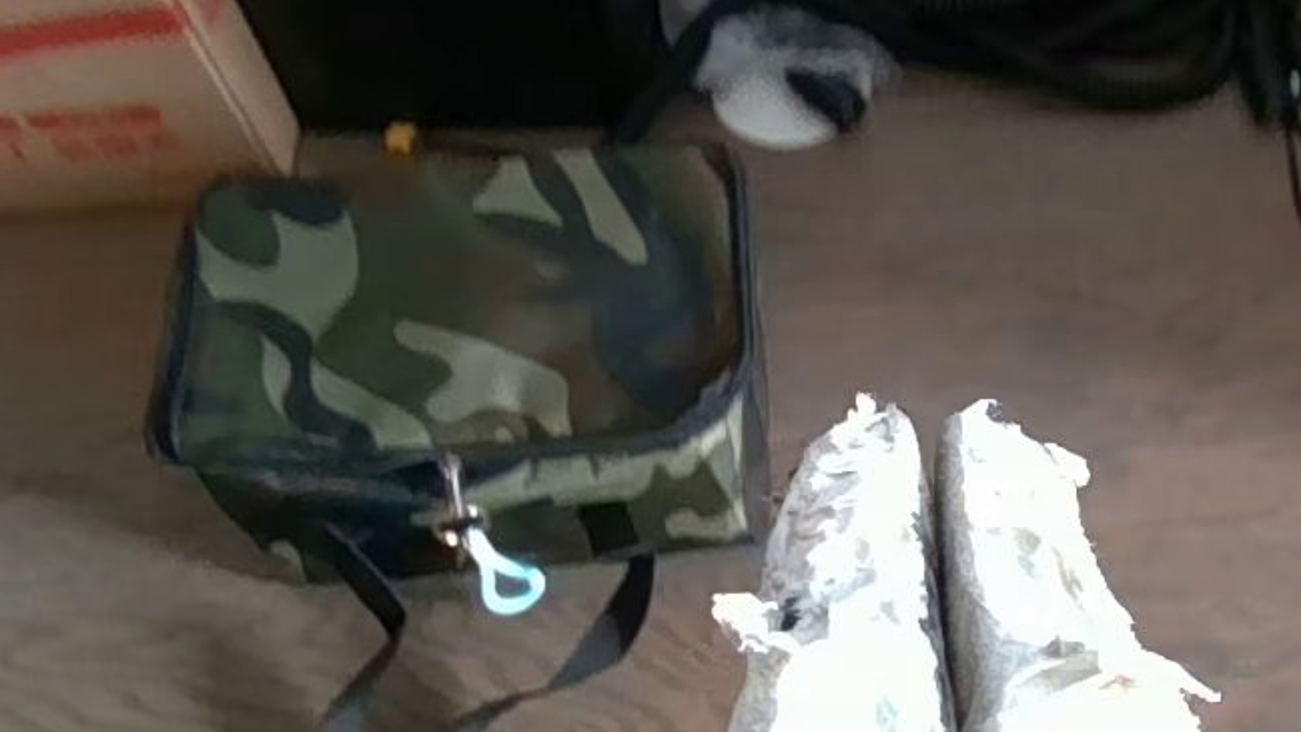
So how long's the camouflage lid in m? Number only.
0.303
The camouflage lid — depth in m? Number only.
0.686
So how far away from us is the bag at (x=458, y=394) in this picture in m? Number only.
0.669
